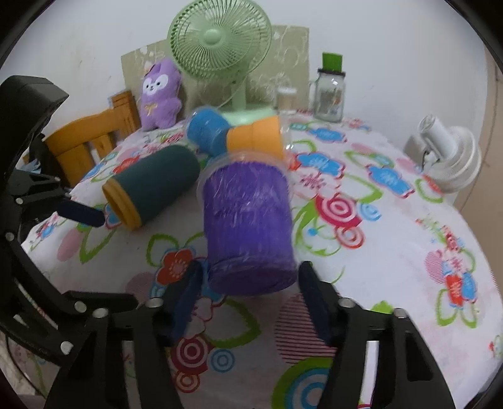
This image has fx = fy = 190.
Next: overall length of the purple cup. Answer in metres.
0.096 m
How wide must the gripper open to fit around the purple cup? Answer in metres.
0.055 m
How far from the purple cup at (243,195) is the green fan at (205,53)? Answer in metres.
0.357 m
